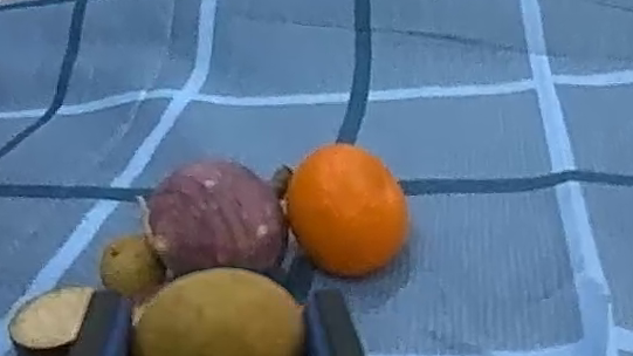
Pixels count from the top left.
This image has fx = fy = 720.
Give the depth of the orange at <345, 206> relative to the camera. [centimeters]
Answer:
24.0 cm
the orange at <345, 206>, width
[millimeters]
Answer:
40 mm
